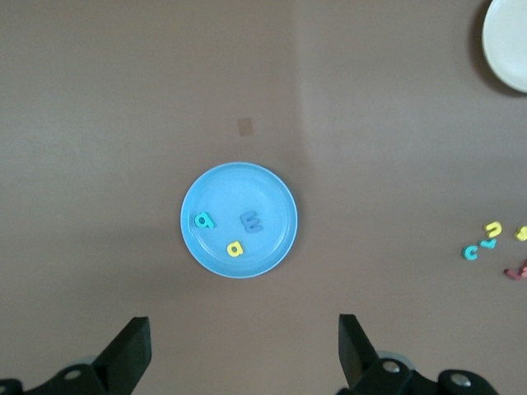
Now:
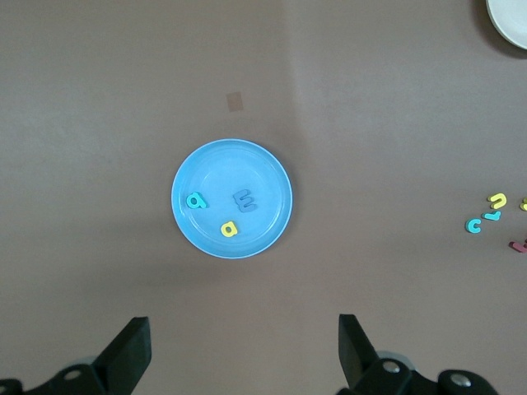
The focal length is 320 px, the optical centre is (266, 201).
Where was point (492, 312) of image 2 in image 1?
[487, 337]
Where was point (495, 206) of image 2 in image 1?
[490, 235]
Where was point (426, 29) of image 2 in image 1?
[428, 66]
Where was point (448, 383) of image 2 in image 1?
on the gripper
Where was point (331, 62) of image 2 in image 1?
[338, 94]
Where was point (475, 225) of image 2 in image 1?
[472, 252]
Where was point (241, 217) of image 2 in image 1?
[247, 238]
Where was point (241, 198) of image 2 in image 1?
[248, 219]
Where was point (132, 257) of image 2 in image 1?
[139, 273]
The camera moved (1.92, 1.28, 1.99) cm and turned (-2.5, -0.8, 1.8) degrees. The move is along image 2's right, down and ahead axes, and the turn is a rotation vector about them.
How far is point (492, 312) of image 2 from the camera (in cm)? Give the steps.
Same point in image 1: (487, 337)
Lens distortion: small
Corrected for the turn = (487, 337) rotated by (2.5, 0.8, -1.8) degrees = (494, 315)
Shift in y = 315 - 312 = 3 px, too small to triangulate
Depth by eye ≈ 56.8 cm
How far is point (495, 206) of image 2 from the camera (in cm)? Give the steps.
Same point in image 1: (490, 235)
Lens distortion: small
Corrected for the turn = (490, 235) rotated by (2.5, 0.8, -1.8) degrees = (497, 214)
Shift in y = 214 - 206 = 8 px, too small to triangulate
Depth by eye ≈ 53.5 cm
